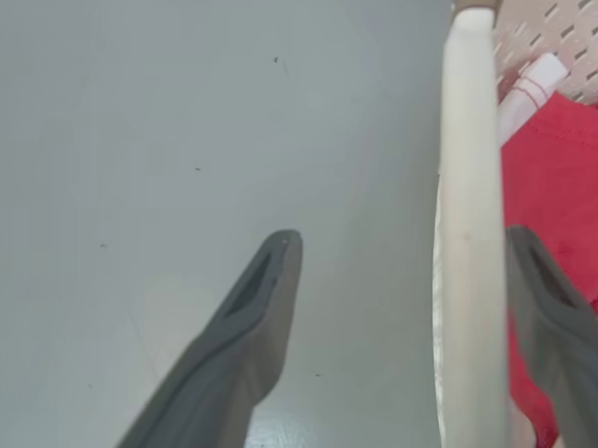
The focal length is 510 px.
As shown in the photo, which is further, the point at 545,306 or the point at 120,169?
the point at 120,169

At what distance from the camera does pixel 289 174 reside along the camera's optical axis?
0.276 metres

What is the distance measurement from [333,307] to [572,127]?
0.472 ft

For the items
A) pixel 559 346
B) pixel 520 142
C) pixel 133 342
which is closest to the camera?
pixel 559 346

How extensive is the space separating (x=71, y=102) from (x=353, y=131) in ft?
0.495

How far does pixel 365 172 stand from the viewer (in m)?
0.271

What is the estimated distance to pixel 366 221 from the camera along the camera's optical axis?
266 millimetres

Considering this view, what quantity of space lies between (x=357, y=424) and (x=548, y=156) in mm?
156

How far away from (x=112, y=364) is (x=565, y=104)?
0.243 m

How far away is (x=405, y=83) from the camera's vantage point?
0.278 m

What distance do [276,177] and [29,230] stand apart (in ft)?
0.411

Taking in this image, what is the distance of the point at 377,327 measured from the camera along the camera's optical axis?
255mm

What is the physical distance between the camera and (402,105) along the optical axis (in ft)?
0.904

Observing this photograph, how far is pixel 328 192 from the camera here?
27.2 cm

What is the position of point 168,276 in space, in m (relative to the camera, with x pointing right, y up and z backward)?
(-0.063, -0.026, -0.272)

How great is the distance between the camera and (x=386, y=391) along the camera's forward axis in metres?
0.249

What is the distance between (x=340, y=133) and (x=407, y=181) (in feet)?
0.149

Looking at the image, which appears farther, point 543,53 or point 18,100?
point 18,100

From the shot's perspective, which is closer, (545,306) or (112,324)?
(545,306)

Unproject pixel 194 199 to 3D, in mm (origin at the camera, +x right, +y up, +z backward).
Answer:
(-53, 13, -279)

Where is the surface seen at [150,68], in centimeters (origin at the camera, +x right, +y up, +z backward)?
(-8.0, 8.5, -29.5)

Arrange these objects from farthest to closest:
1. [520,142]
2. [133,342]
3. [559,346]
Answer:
[133,342] → [520,142] → [559,346]

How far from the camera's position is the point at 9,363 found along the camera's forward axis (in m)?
0.273
